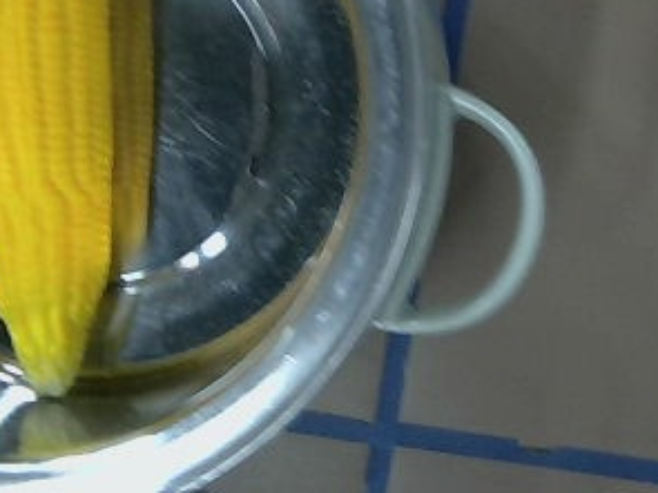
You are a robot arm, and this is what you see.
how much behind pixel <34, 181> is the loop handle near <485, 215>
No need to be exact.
3 inches

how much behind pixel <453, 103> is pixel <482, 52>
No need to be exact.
4 inches

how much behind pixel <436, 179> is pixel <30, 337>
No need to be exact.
2 inches

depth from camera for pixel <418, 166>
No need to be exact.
11 inches

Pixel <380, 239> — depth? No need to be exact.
11 inches

